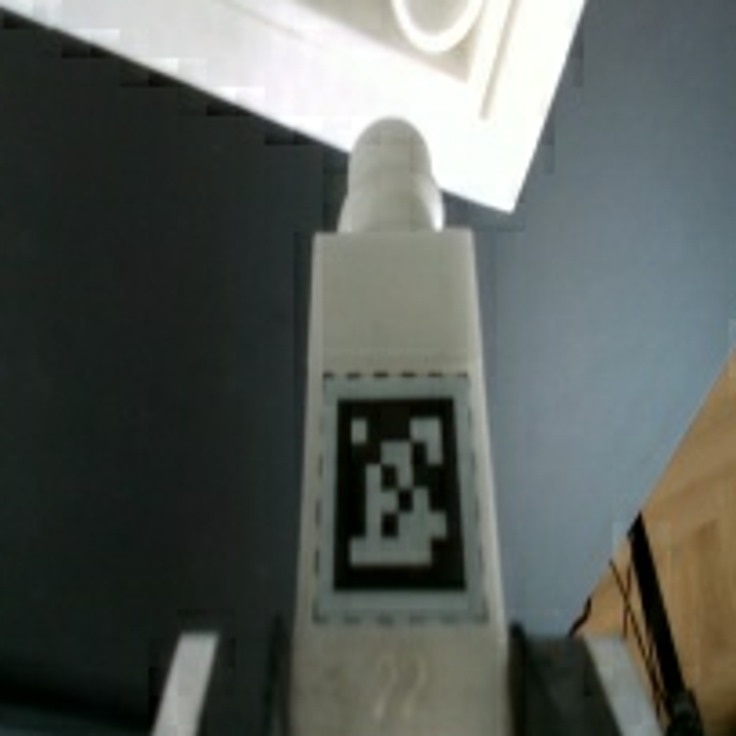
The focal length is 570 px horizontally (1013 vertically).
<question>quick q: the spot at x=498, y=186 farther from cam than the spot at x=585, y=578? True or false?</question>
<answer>false</answer>
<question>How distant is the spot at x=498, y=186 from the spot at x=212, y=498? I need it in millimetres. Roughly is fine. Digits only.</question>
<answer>200</answer>
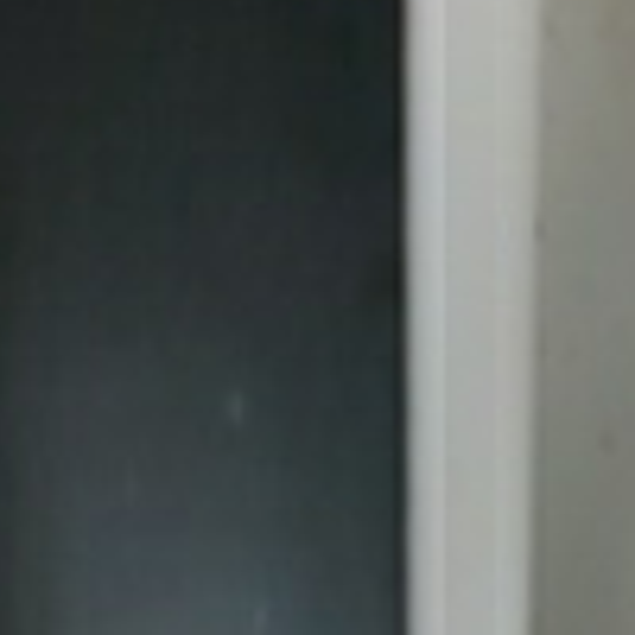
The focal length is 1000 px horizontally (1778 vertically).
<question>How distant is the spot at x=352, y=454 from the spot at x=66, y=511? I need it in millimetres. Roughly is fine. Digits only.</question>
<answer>30</answer>
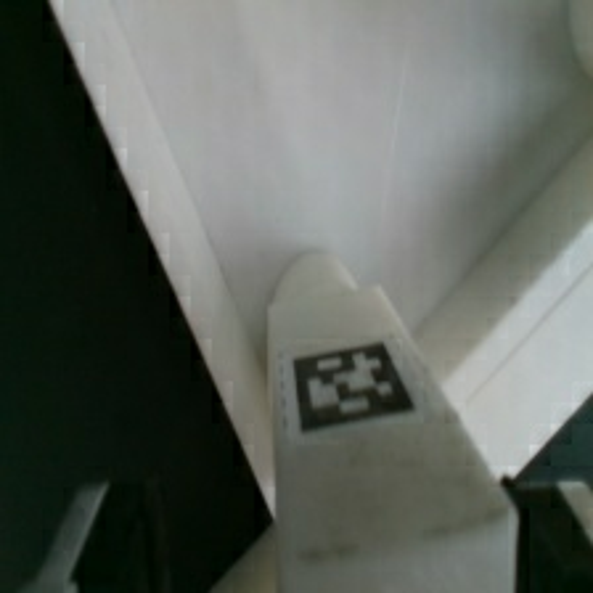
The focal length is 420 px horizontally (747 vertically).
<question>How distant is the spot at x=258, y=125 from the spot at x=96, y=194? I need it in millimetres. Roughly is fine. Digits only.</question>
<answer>52</answer>
